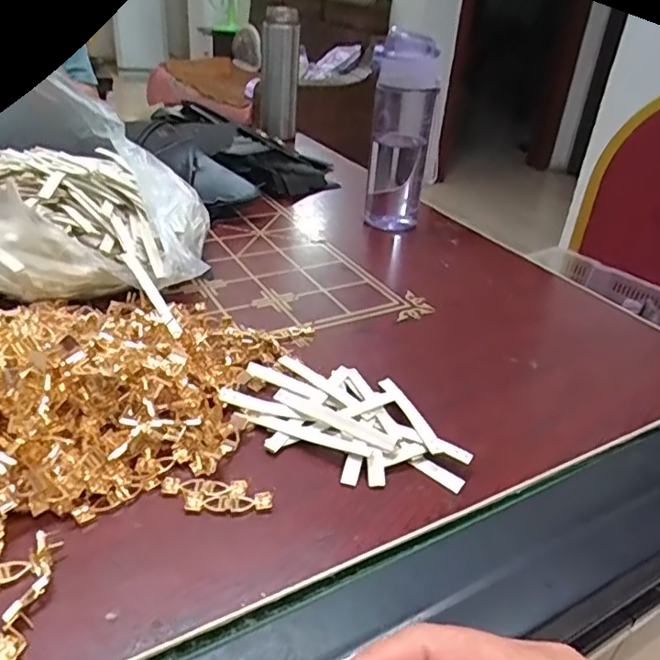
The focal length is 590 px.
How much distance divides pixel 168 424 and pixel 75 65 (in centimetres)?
105.3

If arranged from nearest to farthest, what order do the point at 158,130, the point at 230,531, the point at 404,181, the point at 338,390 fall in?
the point at 230,531 < the point at 338,390 < the point at 404,181 < the point at 158,130

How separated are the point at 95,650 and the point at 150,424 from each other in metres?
0.131

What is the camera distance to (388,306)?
1.898 feet

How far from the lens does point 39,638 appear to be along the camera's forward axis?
0.278 m

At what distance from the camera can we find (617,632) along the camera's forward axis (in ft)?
1.205

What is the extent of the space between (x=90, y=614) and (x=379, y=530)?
160mm

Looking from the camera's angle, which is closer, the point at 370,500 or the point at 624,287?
the point at 370,500

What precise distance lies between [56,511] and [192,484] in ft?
0.249

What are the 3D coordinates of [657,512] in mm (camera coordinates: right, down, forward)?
(219, 122, 396)

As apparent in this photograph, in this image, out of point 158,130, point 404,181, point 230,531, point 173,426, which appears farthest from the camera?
point 158,130

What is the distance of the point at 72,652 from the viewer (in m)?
0.275

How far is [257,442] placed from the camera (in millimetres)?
400

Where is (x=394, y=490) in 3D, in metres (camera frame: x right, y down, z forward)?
(0.041, 0.102, 0.376)

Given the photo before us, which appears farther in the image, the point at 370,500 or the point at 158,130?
the point at 158,130

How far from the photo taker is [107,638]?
0.926 feet

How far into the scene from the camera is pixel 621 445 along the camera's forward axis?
431 millimetres

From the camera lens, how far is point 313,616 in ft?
0.991

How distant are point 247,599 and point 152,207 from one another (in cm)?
34.4

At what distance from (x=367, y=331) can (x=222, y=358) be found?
14.2 cm

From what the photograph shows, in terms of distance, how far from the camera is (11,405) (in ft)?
1.155

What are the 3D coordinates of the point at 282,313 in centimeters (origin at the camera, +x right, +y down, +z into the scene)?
(-4.4, -1.5, 55.5)

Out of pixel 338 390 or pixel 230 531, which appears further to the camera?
pixel 338 390
